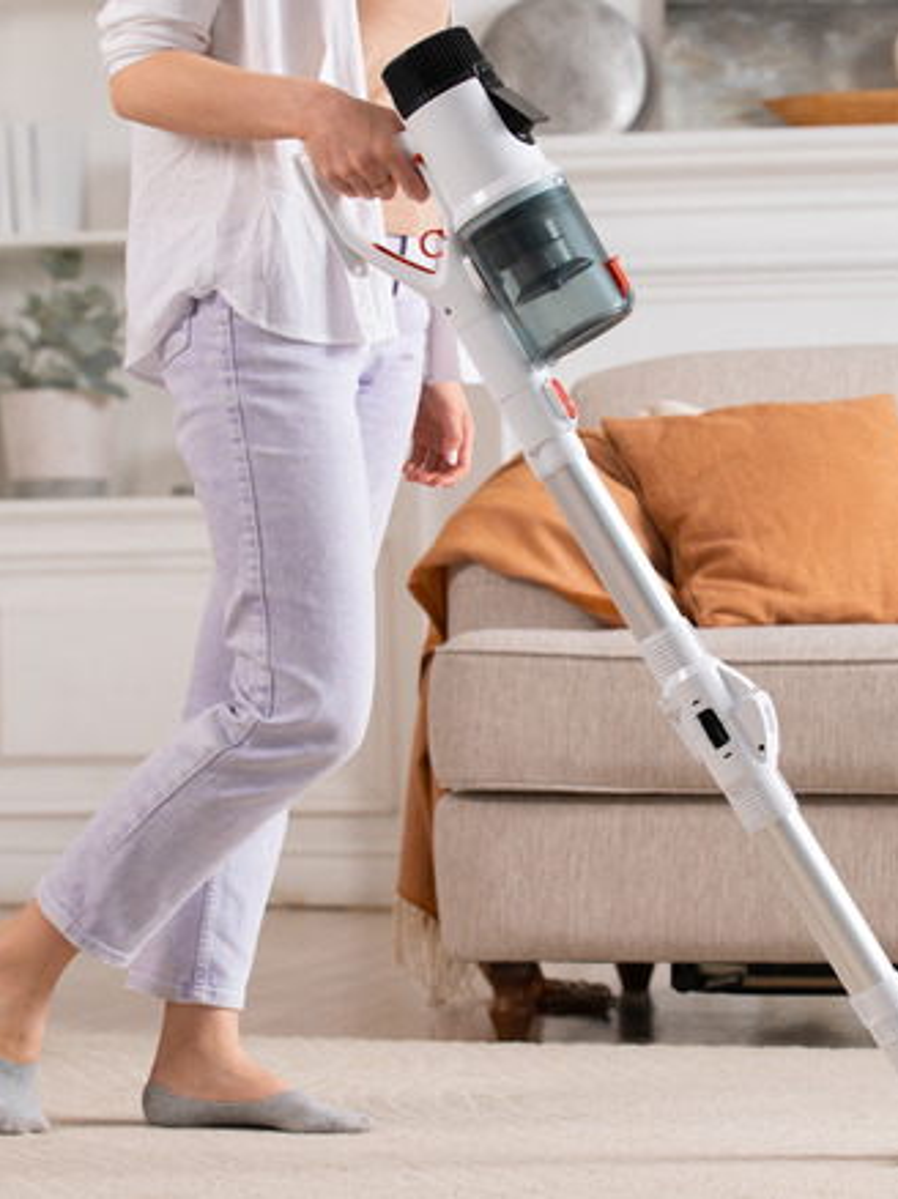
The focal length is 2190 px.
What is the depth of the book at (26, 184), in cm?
388.1
